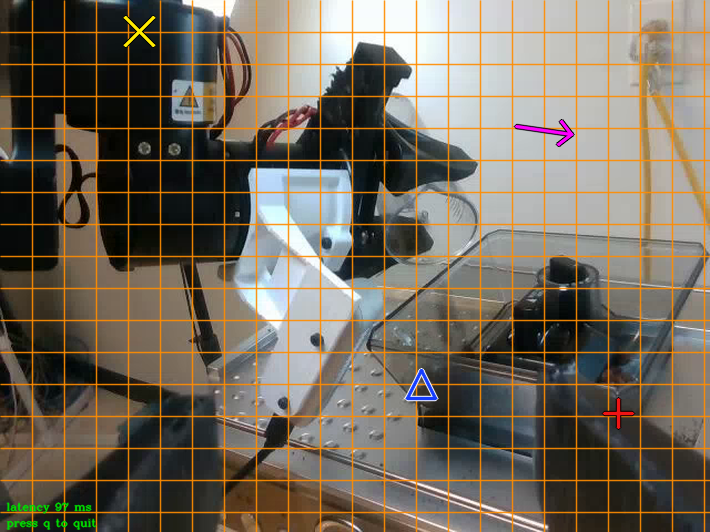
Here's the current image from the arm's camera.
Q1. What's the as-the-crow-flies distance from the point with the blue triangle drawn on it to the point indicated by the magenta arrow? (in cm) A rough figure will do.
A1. About 87 centimetres, straight-line.

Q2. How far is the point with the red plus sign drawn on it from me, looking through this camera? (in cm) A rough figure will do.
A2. Roughly 9 centimetres.

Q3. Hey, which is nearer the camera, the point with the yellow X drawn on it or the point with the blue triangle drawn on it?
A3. Pretty sure it's the point with the yellow X drawn on it.

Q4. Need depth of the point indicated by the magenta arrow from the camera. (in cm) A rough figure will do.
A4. Looks like 112 centimetres.

